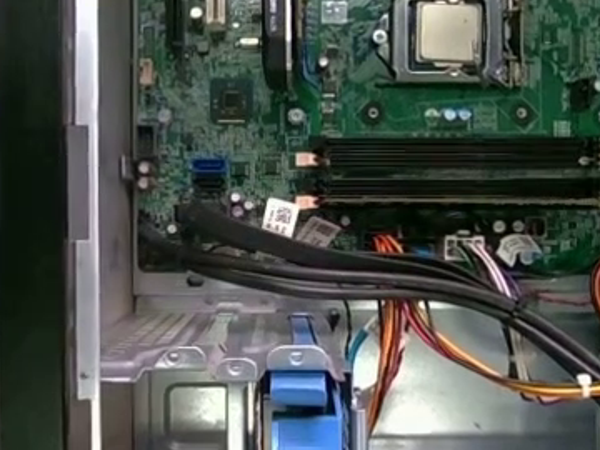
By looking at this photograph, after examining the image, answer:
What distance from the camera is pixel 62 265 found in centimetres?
17.5

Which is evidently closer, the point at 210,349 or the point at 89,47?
the point at 89,47

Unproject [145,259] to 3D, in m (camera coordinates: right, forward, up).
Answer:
(-0.078, 0.329, -0.017)

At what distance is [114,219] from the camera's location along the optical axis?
0.978ft

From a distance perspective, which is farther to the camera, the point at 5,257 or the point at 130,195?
the point at 130,195

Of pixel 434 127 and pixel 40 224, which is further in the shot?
pixel 434 127

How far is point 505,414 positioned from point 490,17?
0.20 metres

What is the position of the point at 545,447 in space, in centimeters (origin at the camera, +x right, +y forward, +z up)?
(13.1, 35.4, -11.9)

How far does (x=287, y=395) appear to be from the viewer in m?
0.19

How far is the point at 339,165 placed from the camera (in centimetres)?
32.5

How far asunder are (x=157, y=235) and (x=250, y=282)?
0.06 meters

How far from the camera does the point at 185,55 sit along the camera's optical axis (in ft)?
1.08

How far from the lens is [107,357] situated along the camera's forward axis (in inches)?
8.22

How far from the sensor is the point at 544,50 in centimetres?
33.7

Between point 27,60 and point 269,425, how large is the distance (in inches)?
4.83

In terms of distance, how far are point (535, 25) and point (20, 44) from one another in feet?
0.85

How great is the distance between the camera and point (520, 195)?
12.84 inches

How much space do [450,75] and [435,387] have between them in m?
0.16

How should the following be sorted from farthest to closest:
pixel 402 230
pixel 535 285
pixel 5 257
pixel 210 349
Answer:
pixel 535 285, pixel 402 230, pixel 210 349, pixel 5 257

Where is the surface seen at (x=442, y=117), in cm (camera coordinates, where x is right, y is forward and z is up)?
(7.1, 33.3, 5.4)

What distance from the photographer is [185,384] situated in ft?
1.13

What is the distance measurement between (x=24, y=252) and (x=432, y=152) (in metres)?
0.21

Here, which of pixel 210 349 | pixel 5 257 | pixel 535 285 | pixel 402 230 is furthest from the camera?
pixel 535 285
